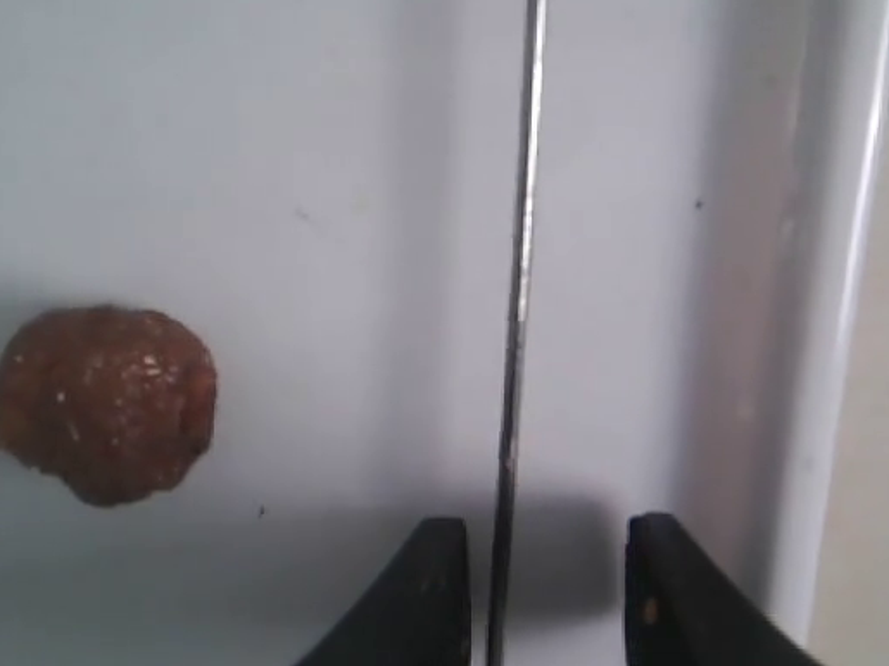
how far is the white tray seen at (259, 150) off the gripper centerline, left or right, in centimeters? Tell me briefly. Something like 3.7 centimetres left.
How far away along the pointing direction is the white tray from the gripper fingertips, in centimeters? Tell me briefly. Roughly 1.2 centimetres ahead of the tips.
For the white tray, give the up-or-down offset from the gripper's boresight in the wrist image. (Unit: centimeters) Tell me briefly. Roughly 5.8 centimetres up.
